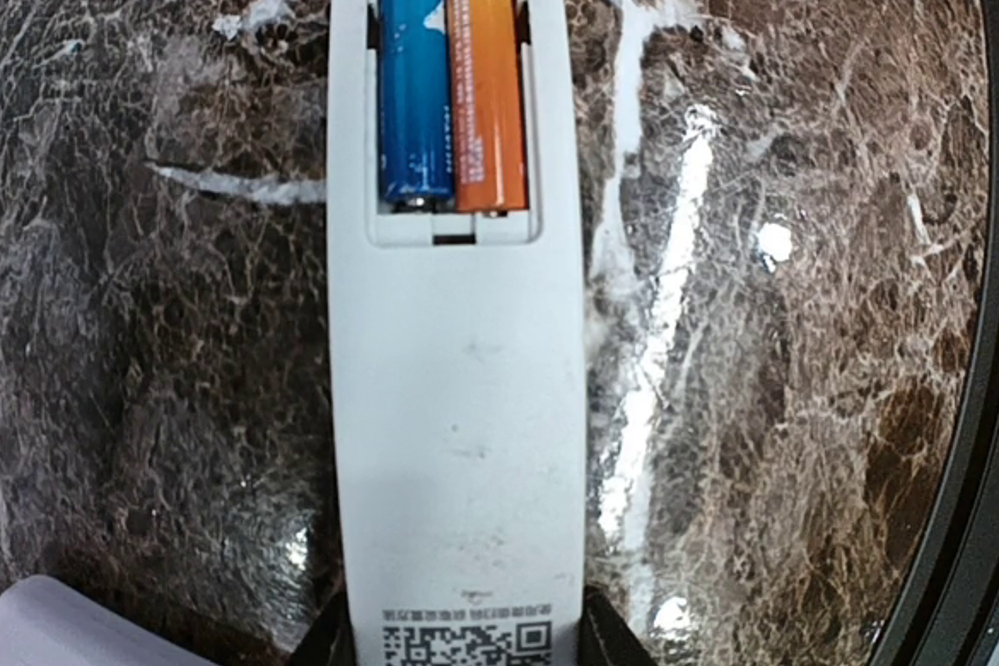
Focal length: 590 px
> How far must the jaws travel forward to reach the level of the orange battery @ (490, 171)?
1.6 centimetres
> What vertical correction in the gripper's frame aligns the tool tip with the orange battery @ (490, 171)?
up by 7.2 centimetres
